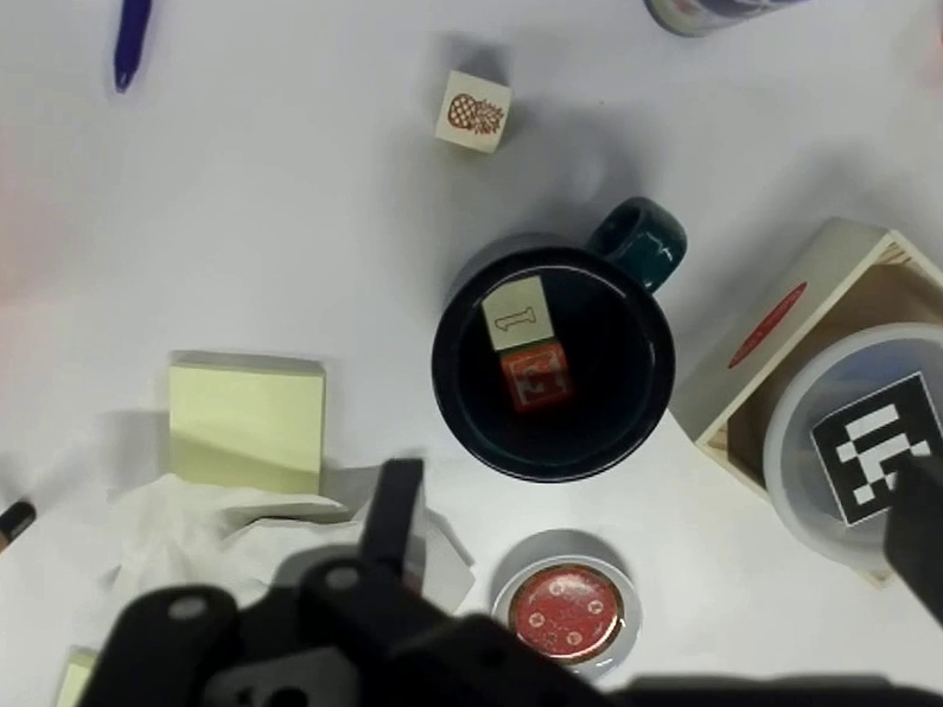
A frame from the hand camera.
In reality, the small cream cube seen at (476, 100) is 2.9 cm wide.
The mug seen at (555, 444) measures 10.1 cm across.
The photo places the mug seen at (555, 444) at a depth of 40.1 cm.
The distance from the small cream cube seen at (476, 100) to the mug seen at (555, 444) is 16.1 cm.
